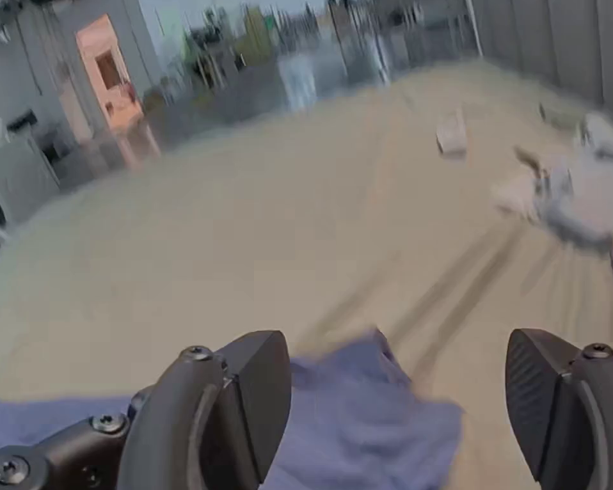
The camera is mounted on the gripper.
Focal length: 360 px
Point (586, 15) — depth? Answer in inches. 15.2 in.
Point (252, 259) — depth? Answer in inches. 21.4 in.
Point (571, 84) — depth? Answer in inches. 20.5 in.
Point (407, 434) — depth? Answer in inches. 9.9 in.
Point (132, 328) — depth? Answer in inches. 20.3 in.
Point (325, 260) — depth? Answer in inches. 18.9 in.
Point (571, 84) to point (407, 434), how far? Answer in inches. 27.0 in.
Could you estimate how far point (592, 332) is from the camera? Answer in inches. 9.7 in.
